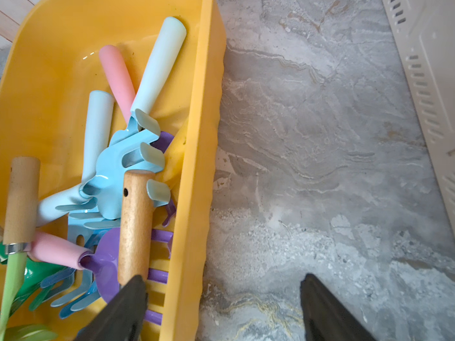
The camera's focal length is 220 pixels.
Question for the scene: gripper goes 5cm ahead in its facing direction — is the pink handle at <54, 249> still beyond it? Yes
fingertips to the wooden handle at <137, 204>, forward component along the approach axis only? 6.4cm forward.
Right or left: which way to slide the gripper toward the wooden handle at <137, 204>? Looks like left.
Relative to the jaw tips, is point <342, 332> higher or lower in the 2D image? In the 2D image, point <342, 332> appears lower than the jaw tips.
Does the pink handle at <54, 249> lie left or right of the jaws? Left for the pink handle at <54, 249>.
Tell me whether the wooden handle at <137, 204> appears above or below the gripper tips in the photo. In the photo, the wooden handle at <137, 204> is above the gripper tips.
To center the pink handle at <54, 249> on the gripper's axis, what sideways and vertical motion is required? Move 14.7cm left and 5.5cm down.
